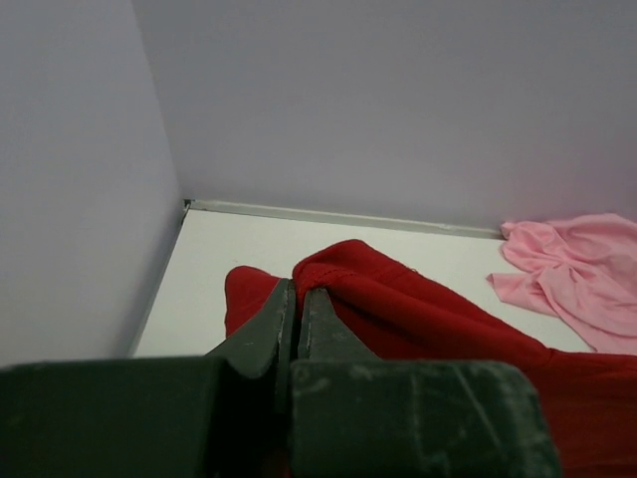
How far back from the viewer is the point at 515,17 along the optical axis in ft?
1.916

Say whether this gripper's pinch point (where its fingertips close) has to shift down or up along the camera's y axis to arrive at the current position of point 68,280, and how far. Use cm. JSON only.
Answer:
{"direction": "down", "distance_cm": 3.0}

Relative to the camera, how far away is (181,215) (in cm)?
88.8

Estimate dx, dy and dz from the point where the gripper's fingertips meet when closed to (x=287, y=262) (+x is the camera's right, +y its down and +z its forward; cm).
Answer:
(-6.5, 2.0, 65.9)

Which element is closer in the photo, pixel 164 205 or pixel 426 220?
pixel 164 205

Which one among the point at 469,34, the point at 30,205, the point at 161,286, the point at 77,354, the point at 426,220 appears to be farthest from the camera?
the point at 426,220

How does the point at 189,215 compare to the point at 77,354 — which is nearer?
the point at 77,354

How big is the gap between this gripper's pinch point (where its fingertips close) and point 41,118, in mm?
439

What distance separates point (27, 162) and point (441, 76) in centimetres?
60.9

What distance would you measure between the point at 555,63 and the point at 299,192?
0.535 metres

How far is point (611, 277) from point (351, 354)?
989 mm

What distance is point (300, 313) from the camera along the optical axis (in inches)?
4.40

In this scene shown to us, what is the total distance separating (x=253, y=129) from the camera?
30.04 inches

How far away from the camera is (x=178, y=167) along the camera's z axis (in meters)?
0.847

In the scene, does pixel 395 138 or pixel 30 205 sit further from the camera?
pixel 395 138

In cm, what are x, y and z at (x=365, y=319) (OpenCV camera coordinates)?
(1.8, 3.0, 15.9)

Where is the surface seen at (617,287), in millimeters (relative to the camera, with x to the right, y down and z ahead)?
(634, 91, 824)

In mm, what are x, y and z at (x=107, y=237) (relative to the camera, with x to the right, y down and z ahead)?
(-328, -11, 595)

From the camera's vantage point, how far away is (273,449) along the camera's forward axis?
7.0cm

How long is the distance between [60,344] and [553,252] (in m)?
0.944

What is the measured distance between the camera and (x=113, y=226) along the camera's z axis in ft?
1.997

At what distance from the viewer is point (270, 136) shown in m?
0.773

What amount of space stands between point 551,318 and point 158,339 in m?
0.756

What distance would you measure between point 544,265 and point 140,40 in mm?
894

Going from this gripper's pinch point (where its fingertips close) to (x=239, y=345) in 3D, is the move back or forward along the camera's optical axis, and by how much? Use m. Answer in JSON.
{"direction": "back", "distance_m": 0.065}

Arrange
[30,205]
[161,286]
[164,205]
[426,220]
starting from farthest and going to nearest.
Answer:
[426,220], [164,205], [161,286], [30,205]

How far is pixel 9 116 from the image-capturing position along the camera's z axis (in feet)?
1.258
